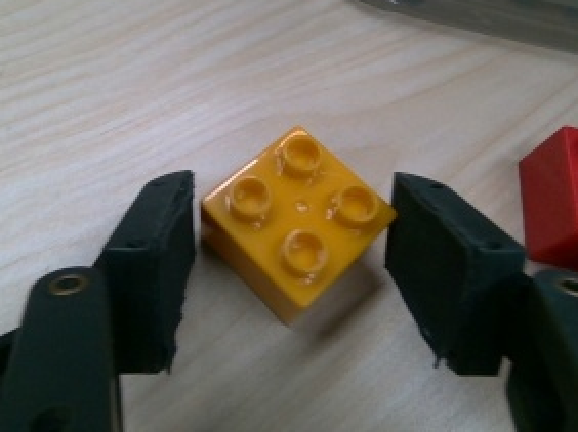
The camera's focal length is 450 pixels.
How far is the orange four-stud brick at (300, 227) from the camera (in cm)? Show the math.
True size ~ 2.8 cm
Endpoints: (241, 168), (344, 271)
Size in the image = sqrt((344 - 241)**2 + (271 - 168)**2) = 146 px
Depth = focal length * true size / size in the image = 450 * 2.8 / 146 = 8.6 cm
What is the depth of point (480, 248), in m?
0.067
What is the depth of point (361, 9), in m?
0.157
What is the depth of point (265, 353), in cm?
10.1
